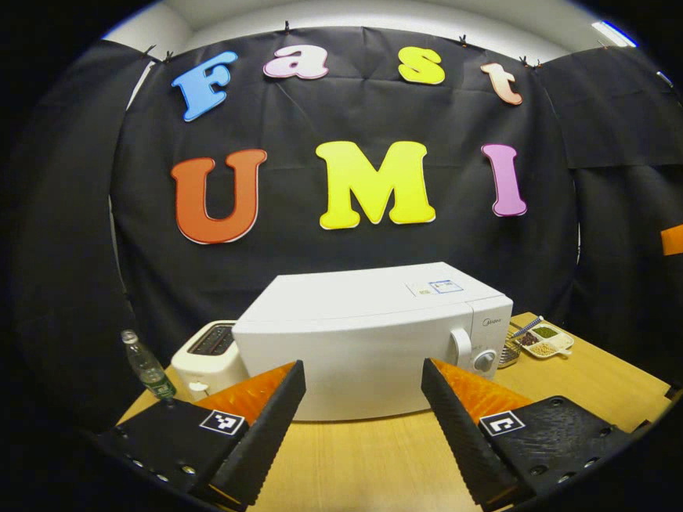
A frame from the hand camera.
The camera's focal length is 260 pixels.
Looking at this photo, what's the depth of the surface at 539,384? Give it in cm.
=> ~31.6 centimeters
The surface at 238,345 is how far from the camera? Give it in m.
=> ~0.284 meters
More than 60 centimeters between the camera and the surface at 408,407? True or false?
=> False
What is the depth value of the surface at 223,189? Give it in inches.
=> ~24.5 inches
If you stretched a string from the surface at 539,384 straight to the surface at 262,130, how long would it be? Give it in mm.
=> ~989 millimeters
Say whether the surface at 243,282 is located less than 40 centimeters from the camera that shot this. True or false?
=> False
